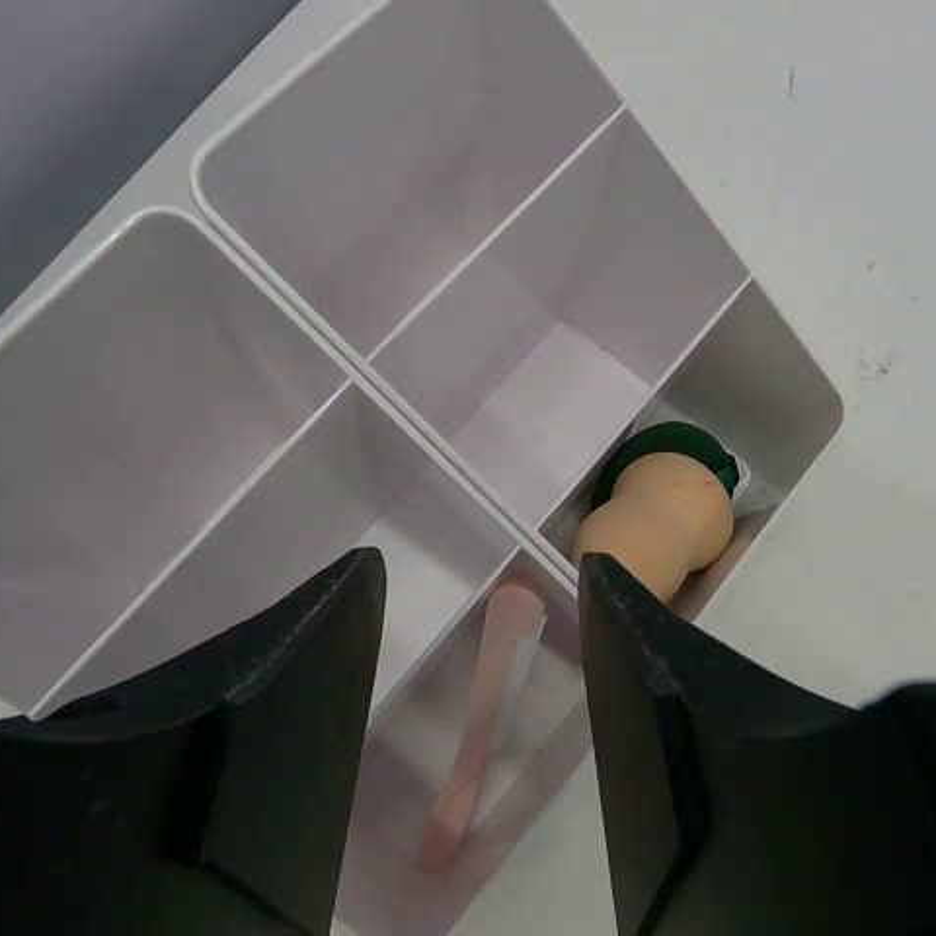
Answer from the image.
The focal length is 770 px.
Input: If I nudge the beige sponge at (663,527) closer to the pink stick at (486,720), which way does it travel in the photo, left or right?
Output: Left
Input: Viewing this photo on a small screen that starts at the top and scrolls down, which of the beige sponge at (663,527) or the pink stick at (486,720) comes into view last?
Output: The pink stick
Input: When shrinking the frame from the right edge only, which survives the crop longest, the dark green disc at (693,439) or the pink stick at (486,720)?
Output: The pink stick
